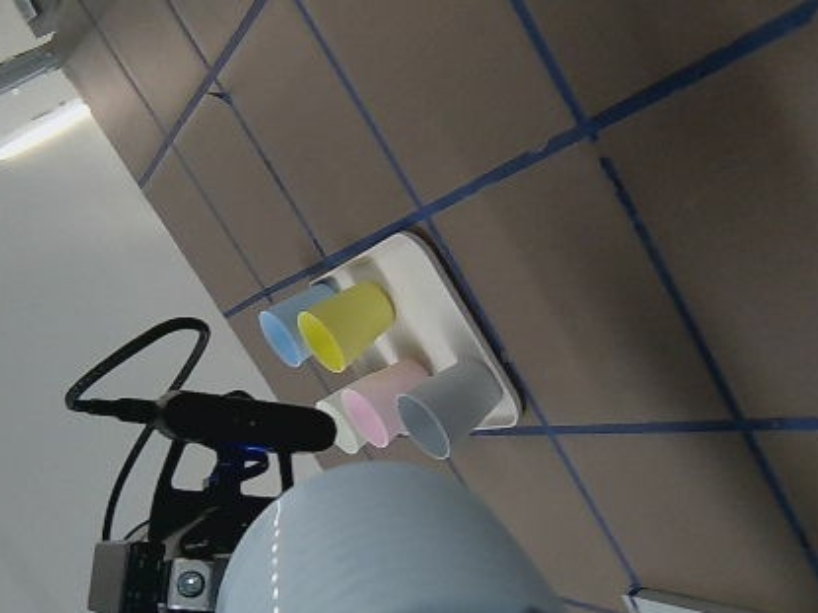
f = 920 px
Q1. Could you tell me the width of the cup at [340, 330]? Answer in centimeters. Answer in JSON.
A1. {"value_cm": 6.6}

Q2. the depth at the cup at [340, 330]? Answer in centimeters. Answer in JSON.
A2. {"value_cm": 94.9}

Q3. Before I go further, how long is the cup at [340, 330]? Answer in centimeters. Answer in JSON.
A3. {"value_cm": 9.9}

